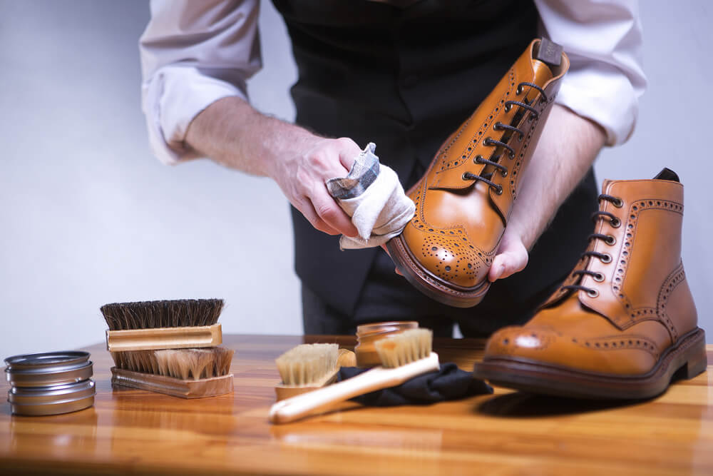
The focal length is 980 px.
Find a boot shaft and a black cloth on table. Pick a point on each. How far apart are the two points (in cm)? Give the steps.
Boot shaft: pixel (637, 257), depth: about 91.5 cm
Black cloth on table: pixel (423, 387), depth: about 85.0 cm
Gap across the image: about 23.3 cm
Depth gap = 91.5 - 85.0 = 6.5 cm
Straight-line distance = sqrt(gap across the image^2 + depth gap^2) = sqrt(23.3^2 + 6.5^2) = 24.2 cm
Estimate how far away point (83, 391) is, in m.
0.894
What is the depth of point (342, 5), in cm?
126.7
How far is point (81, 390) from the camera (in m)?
0.893
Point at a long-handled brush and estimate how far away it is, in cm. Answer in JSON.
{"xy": [390, 373], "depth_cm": 85.5}
